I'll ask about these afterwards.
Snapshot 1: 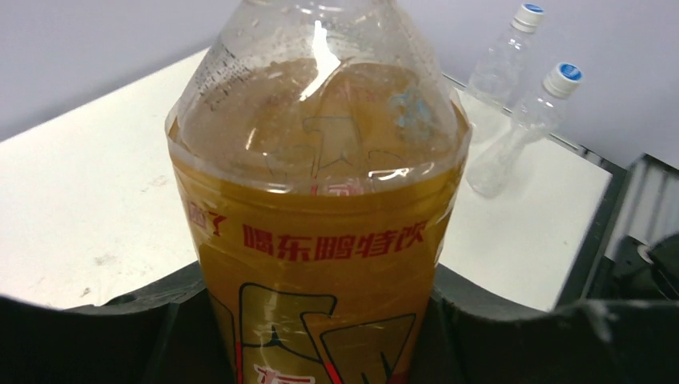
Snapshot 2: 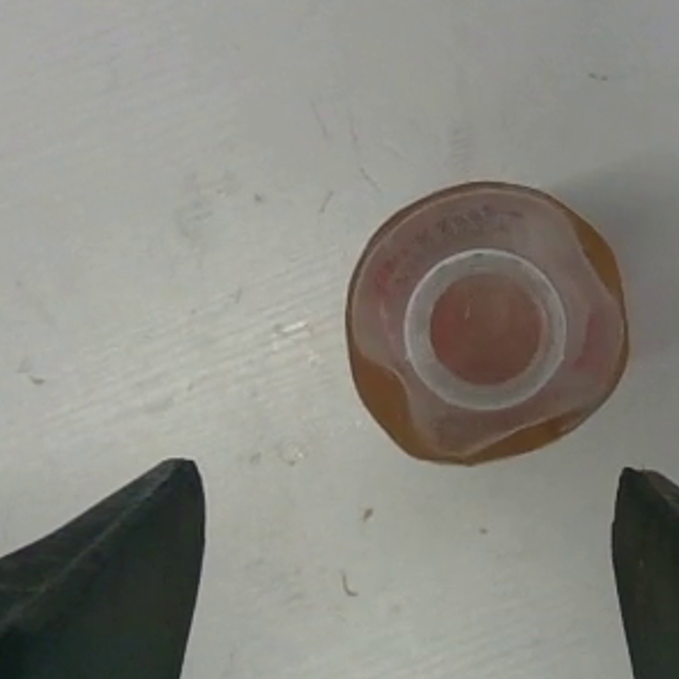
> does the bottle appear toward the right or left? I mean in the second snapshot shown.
right
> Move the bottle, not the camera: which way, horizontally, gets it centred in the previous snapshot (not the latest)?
left
